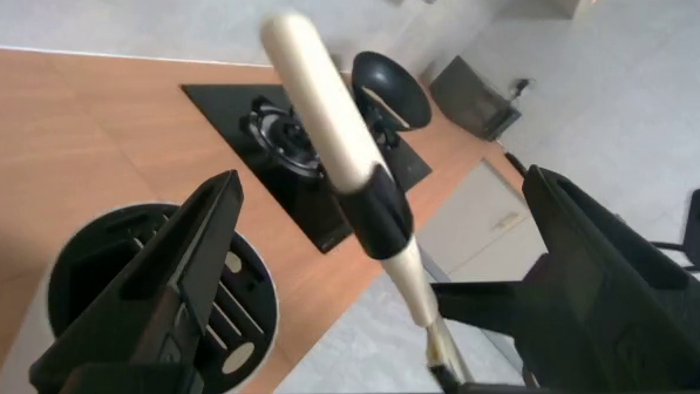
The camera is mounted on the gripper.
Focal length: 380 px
1. depth of the holder at pixel (100, 246)
A: 0.93m
B: 0.47m
C: 0.12m
D: 0.24m
D: 0.24m
2. Seen from the camera, which is farther off, the surface at (237, 45) or the surface at (462, 266)?
A: the surface at (462, 266)
B: the surface at (237, 45)
A: the surface at (462, 266)
3. How far off is the surface at (579, 108) from whoever took this picture?
A: 0.85m
B: 1.85m
B: 1.85m
4. How far is the stove at pixel (280, 135) from me, looking through this camera?
A: 1.17m
B: 0.54m
C: 0.36m
D: 0.79m
D: 0.79m
5. From the viewpoint of this shot, is the surface at (496, 260) under 1m away?
A: Yes
B: No
B: No
6. depth check: the surface at (25, 162) vs the surface at (688, 161), which is farther
A: the surface at (688, 161)
B: the surface at (25, 162)
A: the surface at (688, 161)
